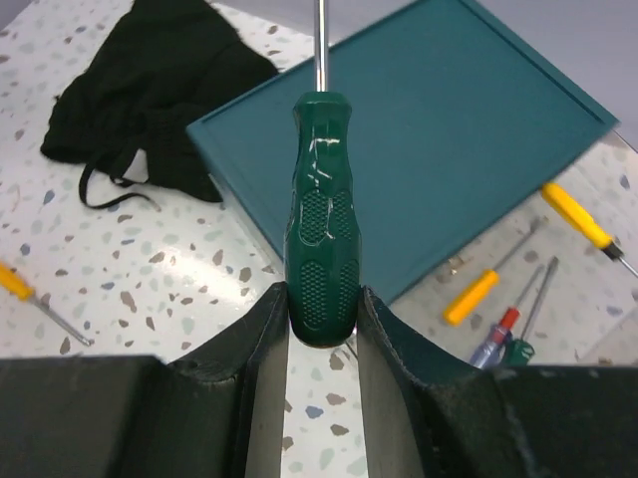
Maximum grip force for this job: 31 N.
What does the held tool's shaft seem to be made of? The shaft seems to be made of shiny metal.
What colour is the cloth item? The cloth item is black.
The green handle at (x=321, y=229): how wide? The width of the green handle at (x=321, y=229) is 22 mm.
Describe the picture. A black gripper holds a screwdriver by its dark green handle above a speckled surface with a teal panel, a black cloth item and several other screwdrivers.
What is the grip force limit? The grip force limit is 31 N.
